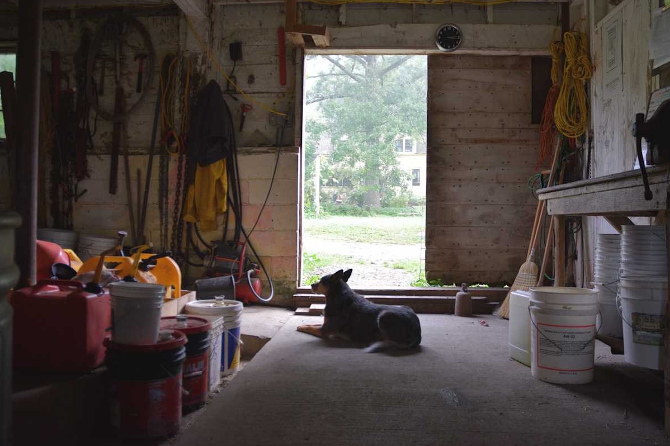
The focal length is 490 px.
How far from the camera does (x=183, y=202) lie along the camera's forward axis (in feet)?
18.0

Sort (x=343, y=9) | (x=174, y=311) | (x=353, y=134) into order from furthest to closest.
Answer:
1. (x=353, y=134)
2. (x=343, y=9)
3. (x=174, y=311)

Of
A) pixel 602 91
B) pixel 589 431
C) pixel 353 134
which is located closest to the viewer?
pixel 589 431

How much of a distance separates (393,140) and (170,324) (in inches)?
580

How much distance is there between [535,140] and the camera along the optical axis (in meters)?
5.57

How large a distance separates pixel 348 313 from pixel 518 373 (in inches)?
51.9

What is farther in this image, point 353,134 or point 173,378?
point 353,134

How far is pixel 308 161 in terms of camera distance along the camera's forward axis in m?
16.5

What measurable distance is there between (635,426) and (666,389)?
0.24 meters

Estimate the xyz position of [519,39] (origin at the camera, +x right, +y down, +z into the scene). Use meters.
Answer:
(2.05, -2.03, 5.42)

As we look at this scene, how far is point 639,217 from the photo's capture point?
3.99 metres

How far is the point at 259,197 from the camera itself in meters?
5.51

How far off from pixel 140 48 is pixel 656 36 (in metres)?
5.09

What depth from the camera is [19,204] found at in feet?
8.32

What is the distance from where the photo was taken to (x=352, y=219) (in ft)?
50.3

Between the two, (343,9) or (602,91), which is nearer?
(602,91)

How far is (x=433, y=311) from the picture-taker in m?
5.13

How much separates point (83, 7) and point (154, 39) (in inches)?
36.1

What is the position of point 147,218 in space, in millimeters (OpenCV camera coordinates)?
(-2140, -47, 5566)

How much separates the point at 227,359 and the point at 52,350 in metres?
1.14

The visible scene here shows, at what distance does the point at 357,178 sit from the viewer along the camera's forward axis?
16.8 metres

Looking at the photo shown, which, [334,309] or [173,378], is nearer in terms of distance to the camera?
[173,378]

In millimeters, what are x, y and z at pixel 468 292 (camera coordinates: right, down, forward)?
(1435, 740, 5211)
